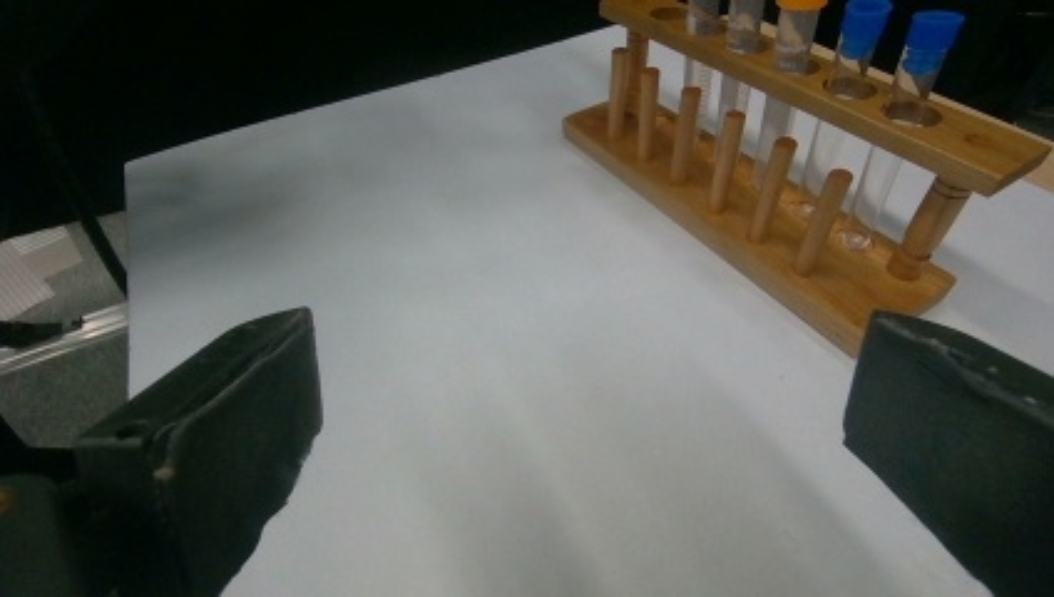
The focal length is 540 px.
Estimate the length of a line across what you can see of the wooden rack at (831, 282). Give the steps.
Physical span ≈ 23.0 cm
Edge pixels: (582, 110), (938, 244)
Apparent span = √((938 − 582)² + (244 − 110)²) = 380 px
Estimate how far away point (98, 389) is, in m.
1.070
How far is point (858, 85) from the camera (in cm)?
23.6
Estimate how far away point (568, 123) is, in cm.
37.5
